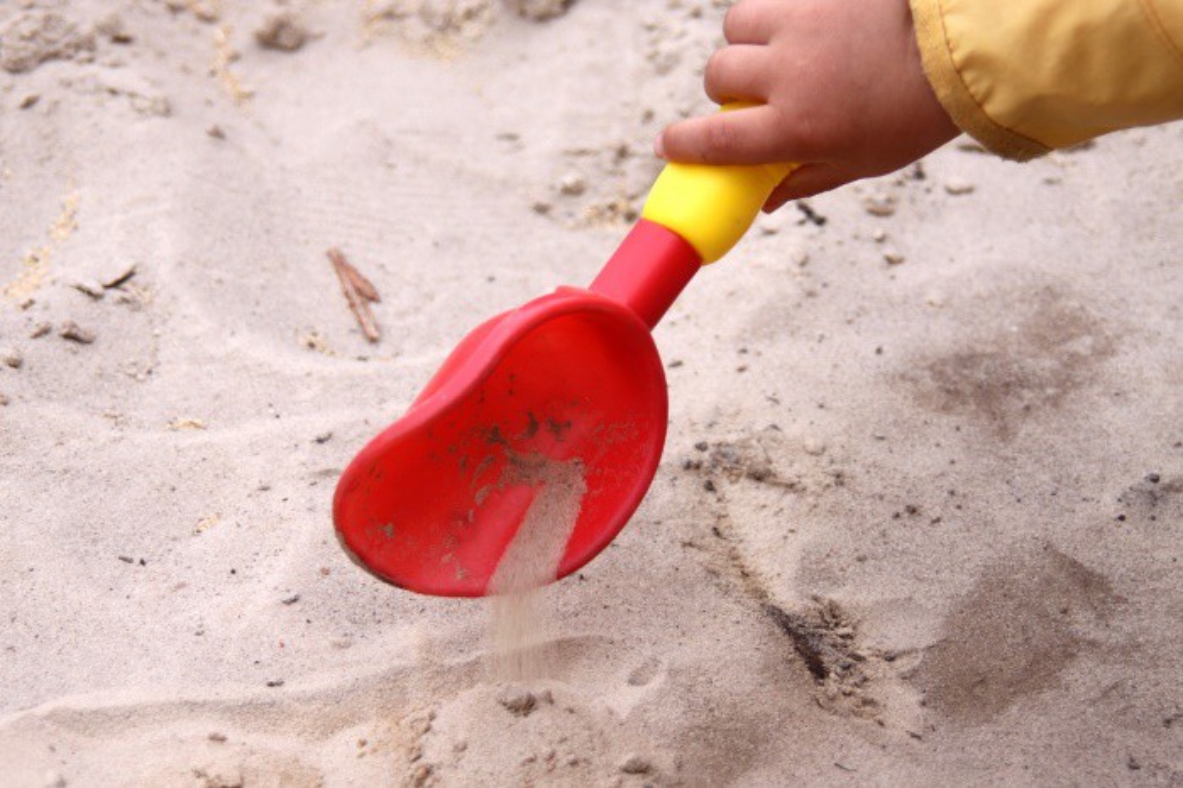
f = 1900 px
Question: In this picture, how far from the camera is the wood chip in sand located at (356, 293) in centimetres? Round it. Just the number.
Answer: 60

Question: I need to know which is nearer the camera, the shovel handle grip located at (713, 200) or the surface at (131, 112).
Answer: shovel handle grip located at (713, 200)

Question: Tell which is farther away: the surface at (390, 14) or the red sand shovel located at (544, 404).
Answer: surface at (390, 14)

